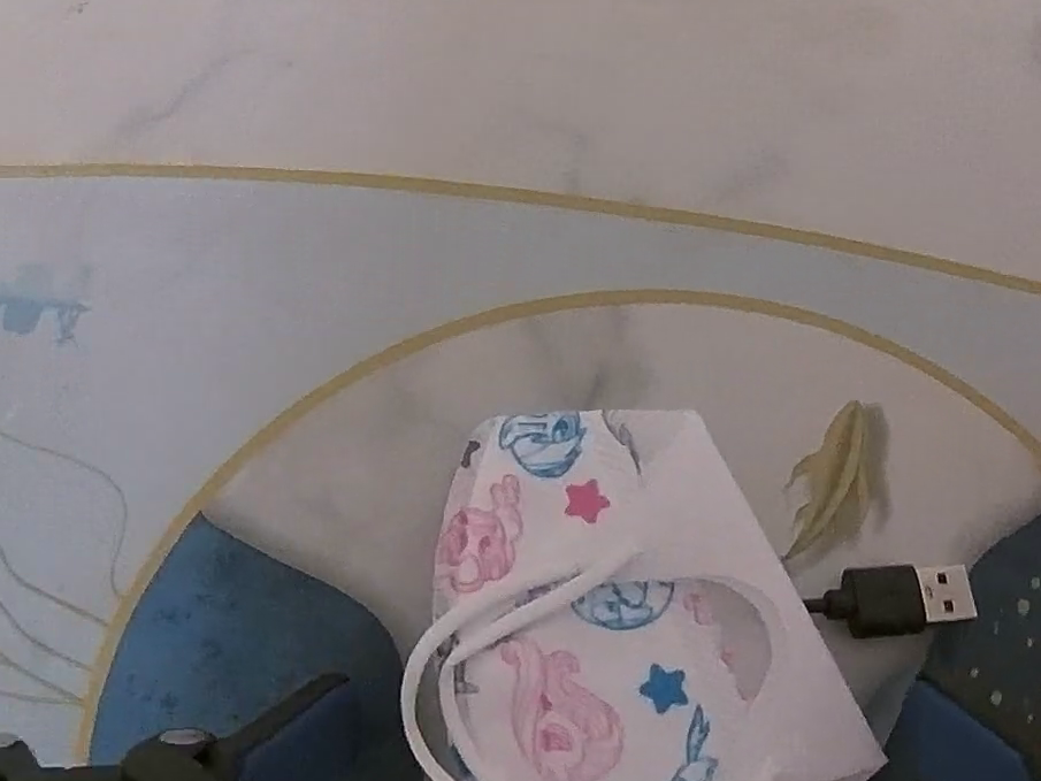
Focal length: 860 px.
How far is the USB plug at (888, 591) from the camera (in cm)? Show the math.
Actual span ~ 1.4 cm
Endpoints: (886, 565), (892, 636)
Span in pixels = sqrt((892 - 886)**2 + (636 - 565)**2) = 71 px
Distance from the camera = focal length * actual span / span in pixels = 860 * 1.4 / 71 = 17.0 cm
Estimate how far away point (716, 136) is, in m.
0.20
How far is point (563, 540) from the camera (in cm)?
14.4
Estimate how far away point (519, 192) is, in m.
0.19
